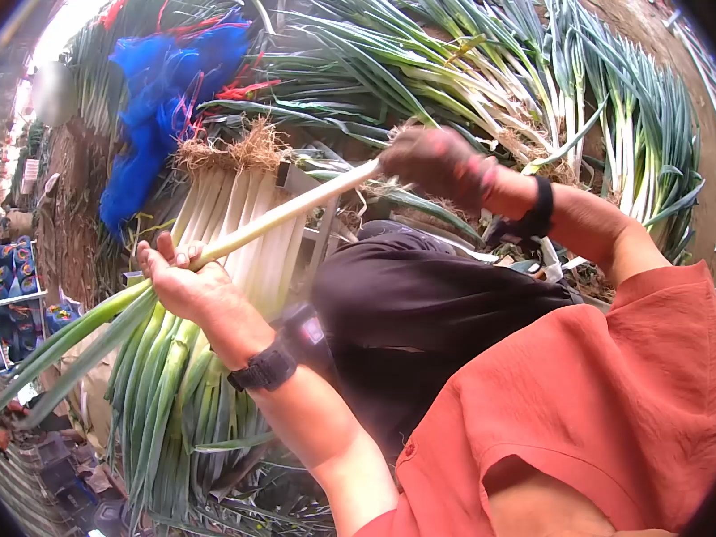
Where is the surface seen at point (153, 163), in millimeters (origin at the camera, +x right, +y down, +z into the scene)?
(-740, -388, 734)

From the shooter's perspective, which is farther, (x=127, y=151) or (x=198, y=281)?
(x=127, y=151)

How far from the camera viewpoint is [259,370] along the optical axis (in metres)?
0.217

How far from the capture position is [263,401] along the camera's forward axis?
225mm

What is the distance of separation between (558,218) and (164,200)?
1.127m

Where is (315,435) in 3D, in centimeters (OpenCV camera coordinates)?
(-4.0, 16.2, 22.8)

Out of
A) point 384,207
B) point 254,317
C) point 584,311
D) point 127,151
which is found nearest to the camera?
point 584,311

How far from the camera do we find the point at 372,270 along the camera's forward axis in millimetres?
273

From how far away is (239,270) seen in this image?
38.6 centimetres

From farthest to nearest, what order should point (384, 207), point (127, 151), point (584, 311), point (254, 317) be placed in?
point (127, 151) → point (384, 207) → point (254, 317) → point (584, 311)

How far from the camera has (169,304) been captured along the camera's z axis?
207 mm

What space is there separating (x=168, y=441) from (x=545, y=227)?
0.626 meters

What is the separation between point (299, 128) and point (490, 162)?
629mm

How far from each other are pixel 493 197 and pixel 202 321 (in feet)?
0.996

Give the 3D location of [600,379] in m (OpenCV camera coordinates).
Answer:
(0.186, 0.083, 0.133)

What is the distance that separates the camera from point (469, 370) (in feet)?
0.777

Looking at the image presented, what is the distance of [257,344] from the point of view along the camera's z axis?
0.741 feet

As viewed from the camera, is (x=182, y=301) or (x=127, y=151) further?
(x=127, y=151)

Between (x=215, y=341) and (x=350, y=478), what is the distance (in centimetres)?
17.9

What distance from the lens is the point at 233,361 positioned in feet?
0.704

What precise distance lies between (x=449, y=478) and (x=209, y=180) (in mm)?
555

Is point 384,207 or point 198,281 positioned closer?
point 198,281

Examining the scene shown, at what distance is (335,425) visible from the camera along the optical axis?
236 millimetres
